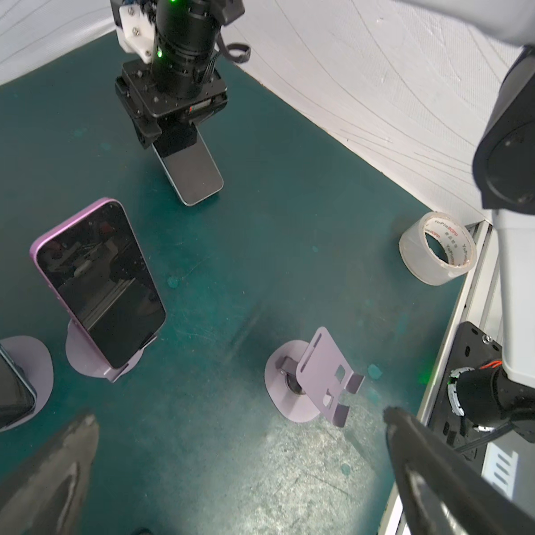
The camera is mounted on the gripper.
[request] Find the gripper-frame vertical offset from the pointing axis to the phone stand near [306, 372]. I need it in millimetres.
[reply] 127 millimetres down.
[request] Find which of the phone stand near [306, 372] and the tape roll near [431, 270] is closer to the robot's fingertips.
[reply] The phone stand.
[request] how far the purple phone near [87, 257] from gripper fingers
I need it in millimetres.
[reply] Roughly 177 millimetres.
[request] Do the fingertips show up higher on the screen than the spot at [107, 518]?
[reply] Yes.
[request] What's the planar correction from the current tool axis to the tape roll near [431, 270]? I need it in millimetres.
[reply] 282 millimetres right; 124 millimetres down.
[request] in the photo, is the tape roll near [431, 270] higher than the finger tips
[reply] Yes.
